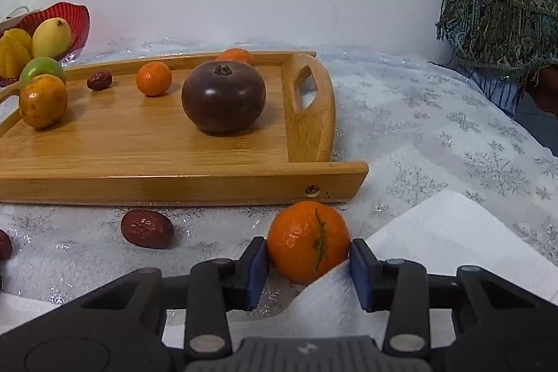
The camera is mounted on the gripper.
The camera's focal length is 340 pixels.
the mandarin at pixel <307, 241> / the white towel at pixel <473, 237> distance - 107 mm
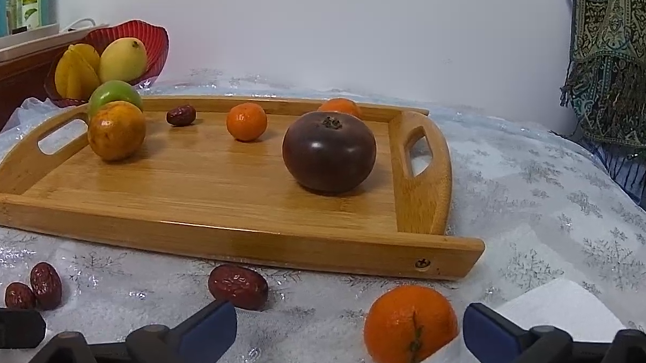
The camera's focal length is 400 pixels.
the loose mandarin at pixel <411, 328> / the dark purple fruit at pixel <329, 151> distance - 140 mm
